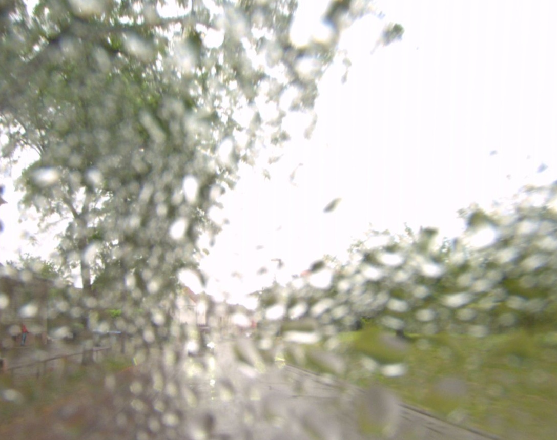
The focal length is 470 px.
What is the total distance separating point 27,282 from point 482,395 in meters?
31.7

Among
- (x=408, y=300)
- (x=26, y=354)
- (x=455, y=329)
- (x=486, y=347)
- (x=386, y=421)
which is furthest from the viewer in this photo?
(x=455, y=329)

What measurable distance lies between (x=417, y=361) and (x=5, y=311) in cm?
2567

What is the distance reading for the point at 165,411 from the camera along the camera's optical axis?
882cm

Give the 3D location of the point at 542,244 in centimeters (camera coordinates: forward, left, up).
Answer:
(1176, -577, -72)

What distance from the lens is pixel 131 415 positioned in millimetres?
8332

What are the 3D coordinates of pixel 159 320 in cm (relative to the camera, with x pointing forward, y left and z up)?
(3956, 1068, -870)

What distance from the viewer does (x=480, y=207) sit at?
15.5 m

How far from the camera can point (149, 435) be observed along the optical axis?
22.0 ft

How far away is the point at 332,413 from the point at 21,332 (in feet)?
95.4

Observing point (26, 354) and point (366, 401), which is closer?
point (366, 401)

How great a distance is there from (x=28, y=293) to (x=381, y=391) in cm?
2896

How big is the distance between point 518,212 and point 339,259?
10372 mm

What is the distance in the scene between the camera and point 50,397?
943 cm

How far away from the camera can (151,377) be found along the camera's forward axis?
1523cm

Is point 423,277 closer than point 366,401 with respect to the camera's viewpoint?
No

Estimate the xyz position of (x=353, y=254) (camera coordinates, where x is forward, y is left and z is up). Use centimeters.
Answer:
(2116, -306, -161)

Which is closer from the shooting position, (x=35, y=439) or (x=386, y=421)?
(x=35, y=439)

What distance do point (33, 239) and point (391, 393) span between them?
41.0 ft

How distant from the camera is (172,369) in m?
19.1

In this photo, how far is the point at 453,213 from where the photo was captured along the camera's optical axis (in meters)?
16.6

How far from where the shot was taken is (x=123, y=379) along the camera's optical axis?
14.3 meters

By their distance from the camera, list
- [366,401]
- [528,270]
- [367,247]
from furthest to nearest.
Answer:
[367,247] > [528,270] > [366,401]
